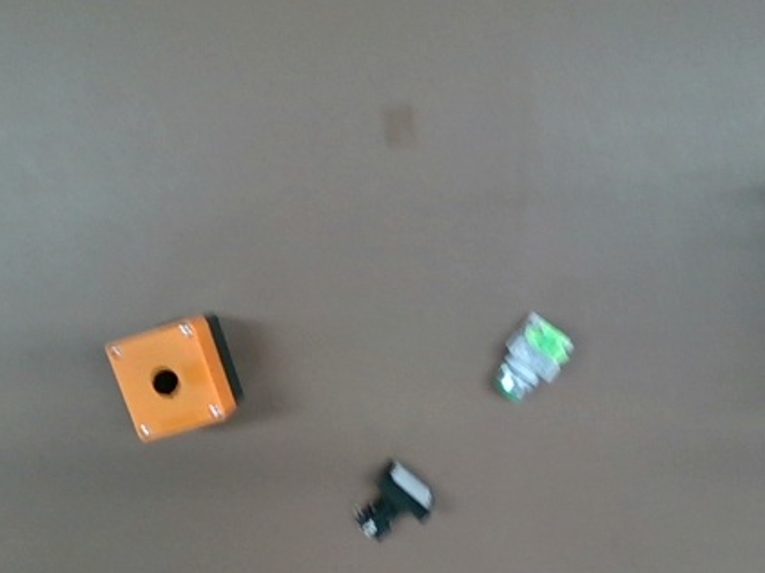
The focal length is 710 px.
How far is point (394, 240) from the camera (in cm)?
55.6
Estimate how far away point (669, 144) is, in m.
0.530
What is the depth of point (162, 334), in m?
0.515
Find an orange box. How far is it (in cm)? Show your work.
Position in the image: (174, 370)
Endpoints: (124, 395), (231, 360)
Apparent span = √((231 − 124)² + (395 − 360)²) = 113 px
Real span ≈ 8.5 cm
Depth = focal length × real span / apparent span = 710 × 8.5 / 113 = 53.4 cm
